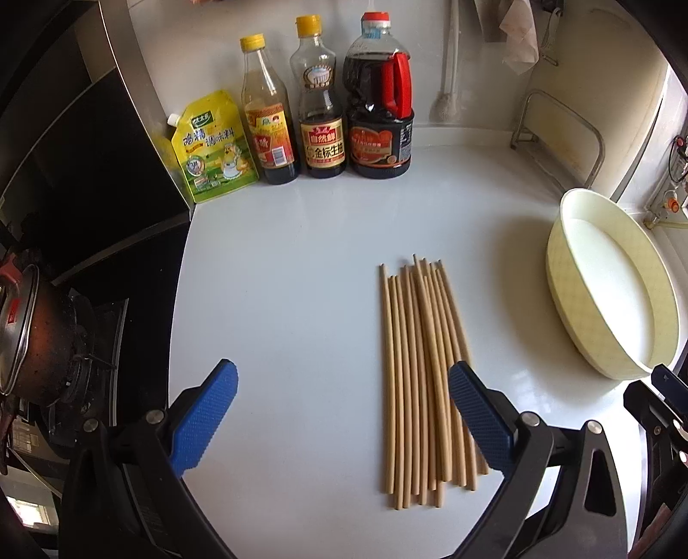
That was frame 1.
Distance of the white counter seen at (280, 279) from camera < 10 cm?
no
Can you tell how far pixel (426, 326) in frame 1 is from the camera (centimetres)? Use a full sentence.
The distance between the camera and pixel (426, 326) in frame 1 comes out to 24.6 cm.
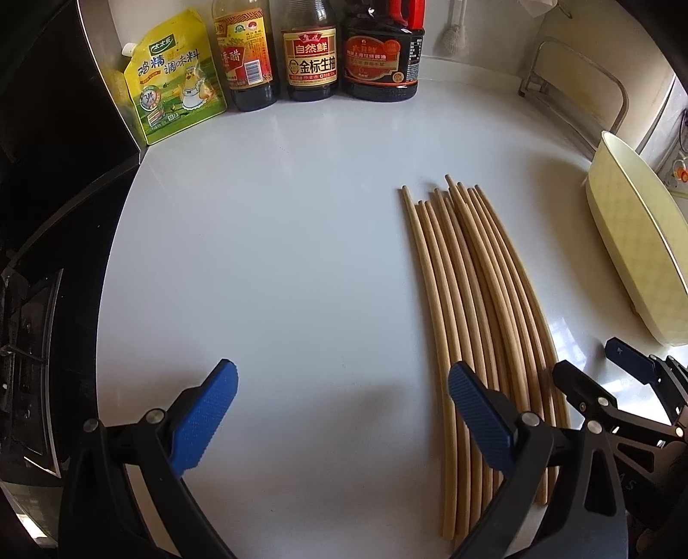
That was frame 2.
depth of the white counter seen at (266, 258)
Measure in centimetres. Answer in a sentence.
Relative to the camera, the white counter seen at (266, 258) sits at a depth of 16.5 cm.
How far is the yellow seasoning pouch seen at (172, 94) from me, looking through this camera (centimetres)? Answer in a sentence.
From the lens, the yellow seasoning pouch seen at (172, 94) is about 21.4 cm away.
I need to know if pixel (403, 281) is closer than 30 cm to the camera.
yes
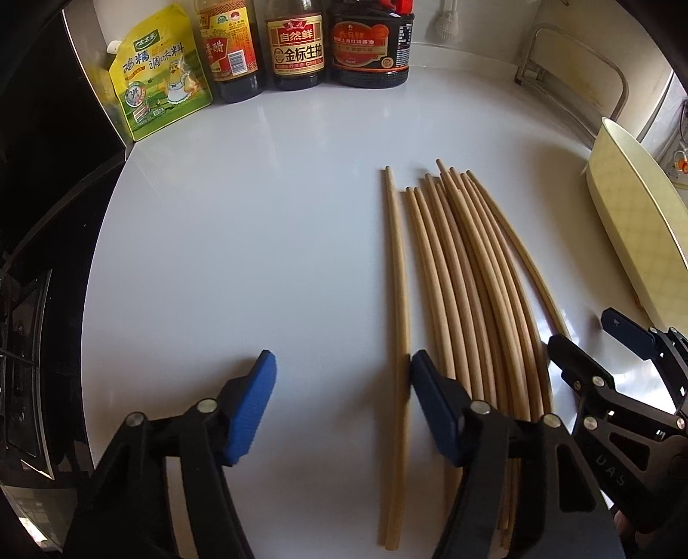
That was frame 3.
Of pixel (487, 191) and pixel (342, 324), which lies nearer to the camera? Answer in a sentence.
Comparing pixel (487, 191) and pixel (342, 324), the smaller distance from the camera belongs to pixel (342, 324).
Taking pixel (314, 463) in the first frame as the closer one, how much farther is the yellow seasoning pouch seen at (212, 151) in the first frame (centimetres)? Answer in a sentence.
From the camera, the yellow seasoning pouch seen at (212, 151) in the first frame is more distant than pixel (314, 463) in the first frame by 15.2 cm.
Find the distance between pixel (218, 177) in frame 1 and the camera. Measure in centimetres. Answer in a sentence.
The distance from the camera to pixel (218, 177) in frame 1 is 37.5 cm.
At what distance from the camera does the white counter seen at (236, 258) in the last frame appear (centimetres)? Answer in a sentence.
The scene depth at the white counter seen at (236, 258) in the last frame is 15.0 cm.
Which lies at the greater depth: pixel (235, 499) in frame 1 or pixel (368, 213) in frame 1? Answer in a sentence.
For pixel (235, 499) in frame 1 versus pixel (368, 213) in frame 1, the deeper object is pixel (368, 213) in frame 1.
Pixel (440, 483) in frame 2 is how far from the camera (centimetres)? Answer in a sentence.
The distance from the camera to pixel (440, 483) in frame 2 is 10.4 cm.
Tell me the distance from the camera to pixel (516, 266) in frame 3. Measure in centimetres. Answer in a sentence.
By my estimate, pixel (516, 266) in frame 3 is 14.4 cm from the camera.
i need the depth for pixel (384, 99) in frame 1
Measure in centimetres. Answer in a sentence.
The distance between the lens and pixel (384, 99) in frame 1 is 27.9 cm.
